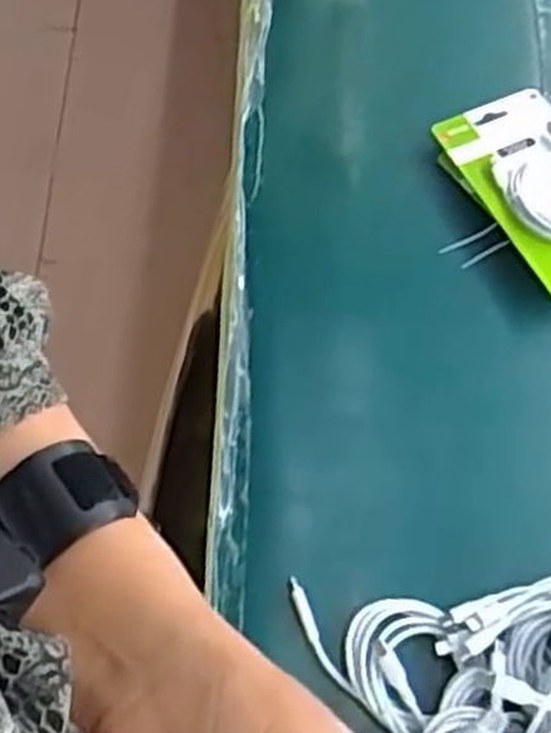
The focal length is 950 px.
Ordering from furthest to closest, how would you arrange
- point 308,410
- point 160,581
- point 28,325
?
point 308,410
point 28,325
point 160,581

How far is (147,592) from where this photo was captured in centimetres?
32.8

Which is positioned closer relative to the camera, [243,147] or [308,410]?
[308,410]

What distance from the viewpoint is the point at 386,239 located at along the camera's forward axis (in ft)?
2.45

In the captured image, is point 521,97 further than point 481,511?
Yes

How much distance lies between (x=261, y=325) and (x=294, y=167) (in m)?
0.14

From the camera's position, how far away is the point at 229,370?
67.2 cm

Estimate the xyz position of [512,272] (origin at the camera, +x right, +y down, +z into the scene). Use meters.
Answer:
(0.180, -0.072, 0.722)

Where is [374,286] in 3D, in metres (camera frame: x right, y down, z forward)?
(0.076, -0.063, 0.737)

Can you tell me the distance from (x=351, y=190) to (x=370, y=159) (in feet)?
0.10

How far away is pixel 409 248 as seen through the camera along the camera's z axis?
0.74 metres

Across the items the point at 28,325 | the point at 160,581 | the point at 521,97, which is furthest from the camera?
the point at 521,97

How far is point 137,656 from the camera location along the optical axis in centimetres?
32.2

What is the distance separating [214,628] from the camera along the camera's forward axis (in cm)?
32.7

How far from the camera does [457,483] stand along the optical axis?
0.66 meters

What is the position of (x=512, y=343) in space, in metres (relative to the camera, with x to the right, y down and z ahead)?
(0.175, -0.017, 0.707)

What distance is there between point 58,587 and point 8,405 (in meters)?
0.07

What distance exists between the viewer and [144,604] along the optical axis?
12.86 inches

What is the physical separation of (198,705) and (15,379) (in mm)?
132

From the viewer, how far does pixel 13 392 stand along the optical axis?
0.35 meters

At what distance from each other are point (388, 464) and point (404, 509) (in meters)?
0.04

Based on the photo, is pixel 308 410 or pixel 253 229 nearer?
pixel 308 410

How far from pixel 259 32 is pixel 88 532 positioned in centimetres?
60.3
